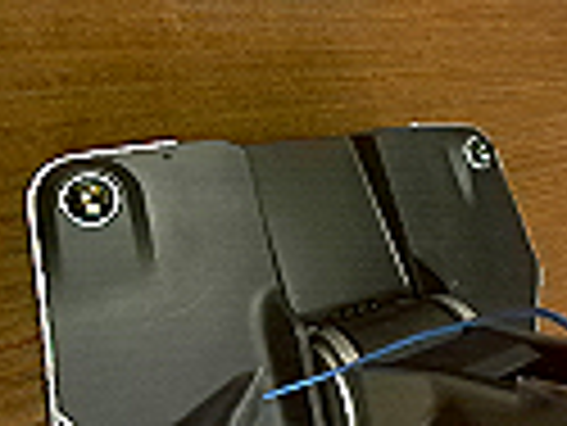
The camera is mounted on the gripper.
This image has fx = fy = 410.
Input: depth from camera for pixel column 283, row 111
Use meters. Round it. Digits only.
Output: 0.82
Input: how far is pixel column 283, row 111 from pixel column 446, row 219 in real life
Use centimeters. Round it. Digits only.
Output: 40
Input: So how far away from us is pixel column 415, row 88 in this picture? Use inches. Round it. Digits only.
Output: 36
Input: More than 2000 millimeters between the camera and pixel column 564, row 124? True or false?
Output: false
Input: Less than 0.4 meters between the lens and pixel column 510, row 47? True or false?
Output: false
